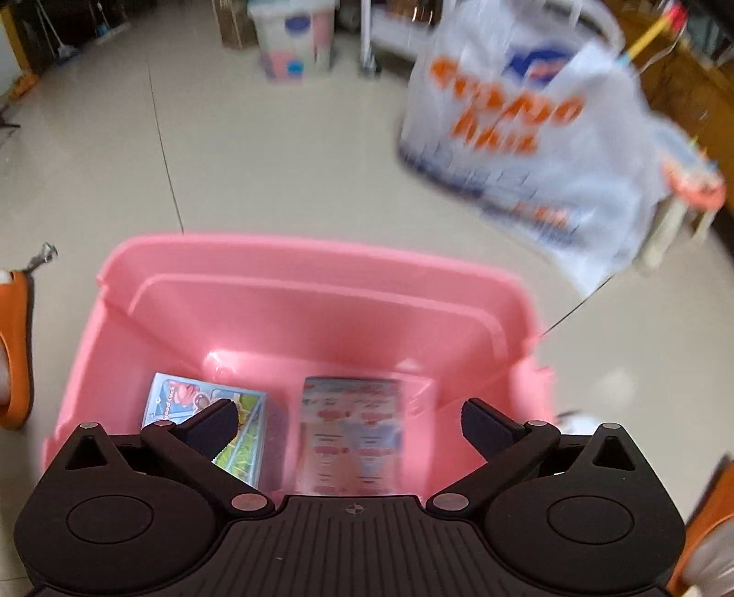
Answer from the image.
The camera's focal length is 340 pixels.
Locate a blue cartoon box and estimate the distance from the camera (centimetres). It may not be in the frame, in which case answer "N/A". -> (184, 404), 22.3 cm
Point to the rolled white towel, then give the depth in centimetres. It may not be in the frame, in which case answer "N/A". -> N/A
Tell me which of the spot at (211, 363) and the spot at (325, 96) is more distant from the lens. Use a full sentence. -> Checking the spot at (211, 363) against the spot at (325, 96), the farther from the camera turns out to be the spot at (325, 96).
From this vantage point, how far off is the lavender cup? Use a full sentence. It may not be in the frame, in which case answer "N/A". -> N/A
